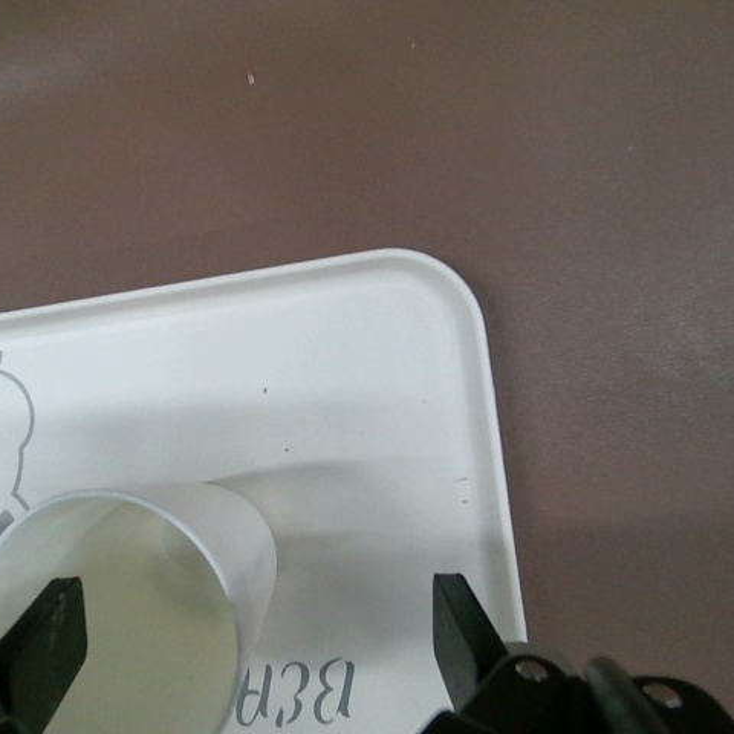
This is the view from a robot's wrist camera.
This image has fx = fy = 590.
Prompt: how far ahead of the gripper tips is the cup along its axis
Report lengths in millimetres.
Response: 63 millimeters

Prompt: Along the approach direction, how far is the tray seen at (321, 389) past the fingertips? Report lengths in millimetres.
Response: 67 millimeters

Prompt: Before grasping the tray, what lateral and vertical alignment move is needed? Report lengths in millimetres.
Response: right 21 millimeters and up 45 millimeters

Prompt: Should the end effector go left or right so it's aligned with the cup?
Response: left

